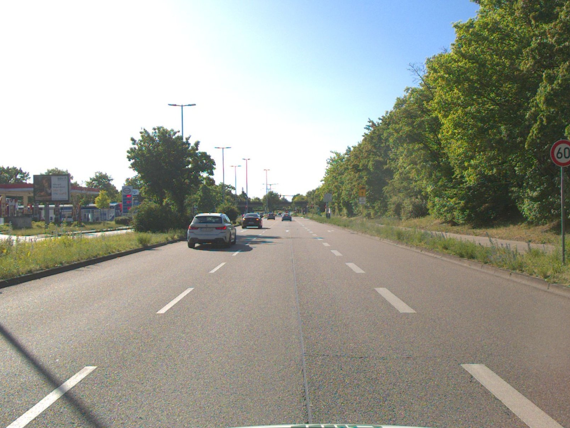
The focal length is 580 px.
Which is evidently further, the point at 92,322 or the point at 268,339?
the point at 92,322

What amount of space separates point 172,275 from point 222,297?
163 inches

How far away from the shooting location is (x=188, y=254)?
71.0ft

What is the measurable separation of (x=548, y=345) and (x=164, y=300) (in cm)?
634

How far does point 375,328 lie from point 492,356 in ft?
6.13

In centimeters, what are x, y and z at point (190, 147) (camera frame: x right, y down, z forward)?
(-624, -420, 3834)

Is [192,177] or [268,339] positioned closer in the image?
[268,339]

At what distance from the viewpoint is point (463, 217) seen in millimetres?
32828

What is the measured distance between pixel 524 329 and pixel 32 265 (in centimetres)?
1126

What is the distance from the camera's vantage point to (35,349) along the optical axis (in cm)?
662

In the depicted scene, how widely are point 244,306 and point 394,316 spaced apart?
2.49 metres

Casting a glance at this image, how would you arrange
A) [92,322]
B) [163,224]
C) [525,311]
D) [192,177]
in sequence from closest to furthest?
[92,322]
[525,311]
[163,224]
[192,177]

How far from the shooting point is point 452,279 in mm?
13170

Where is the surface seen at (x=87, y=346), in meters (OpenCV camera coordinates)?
(-2.29, 1.46, 6.75)

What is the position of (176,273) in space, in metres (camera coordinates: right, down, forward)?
(-2.80, 1.45, 14.93)

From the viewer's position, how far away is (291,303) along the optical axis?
996cm

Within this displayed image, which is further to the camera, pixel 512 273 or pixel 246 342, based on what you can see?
pixel 512 273

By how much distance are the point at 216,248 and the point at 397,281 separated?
1330cm

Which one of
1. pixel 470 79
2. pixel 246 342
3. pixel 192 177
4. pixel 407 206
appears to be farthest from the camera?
pixel 407 206

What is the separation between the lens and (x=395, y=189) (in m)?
55.9

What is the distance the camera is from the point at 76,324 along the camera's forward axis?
26.2ft

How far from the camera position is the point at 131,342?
6938 mm

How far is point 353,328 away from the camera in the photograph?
7.75 meters
